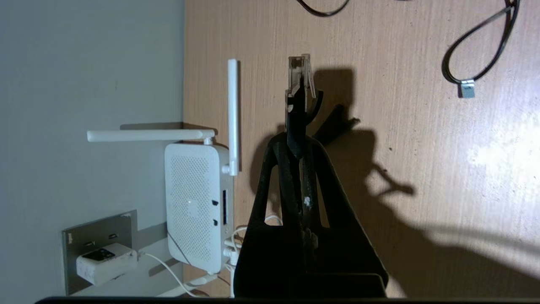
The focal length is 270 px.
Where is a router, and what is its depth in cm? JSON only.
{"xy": [192, 202], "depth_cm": 48.0}
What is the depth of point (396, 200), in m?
0.336
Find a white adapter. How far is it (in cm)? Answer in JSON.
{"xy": [106, 262], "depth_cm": 38.0}
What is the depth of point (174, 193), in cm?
50.2
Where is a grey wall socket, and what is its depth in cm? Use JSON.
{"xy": [98, 230], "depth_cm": 41.5}
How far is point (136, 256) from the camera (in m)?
0.421
